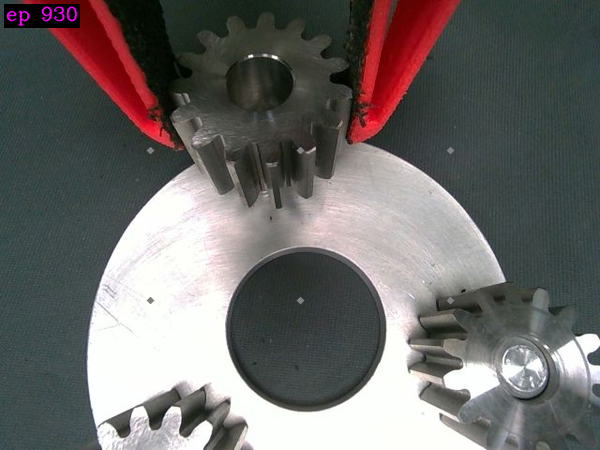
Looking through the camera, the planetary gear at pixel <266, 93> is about 0.084 meters away.
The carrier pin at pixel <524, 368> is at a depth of 0.088 meters.
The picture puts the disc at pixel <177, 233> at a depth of 0.124 meters.
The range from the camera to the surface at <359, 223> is 0.126 meters.
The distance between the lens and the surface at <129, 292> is 0.118 meters.
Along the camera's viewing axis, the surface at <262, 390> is 0.114 meters out.
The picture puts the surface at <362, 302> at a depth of 0.124 meters.
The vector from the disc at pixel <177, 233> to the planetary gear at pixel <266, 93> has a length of 0.063 meters.
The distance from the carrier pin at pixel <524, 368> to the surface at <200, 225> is 0.103 meters.
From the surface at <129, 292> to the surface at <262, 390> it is 0.054 meters.
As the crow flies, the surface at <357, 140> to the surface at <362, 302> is 0.059 meters.
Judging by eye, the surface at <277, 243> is 0.123 meters from the camera.
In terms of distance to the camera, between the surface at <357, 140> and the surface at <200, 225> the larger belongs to the surface at <200, 225>.
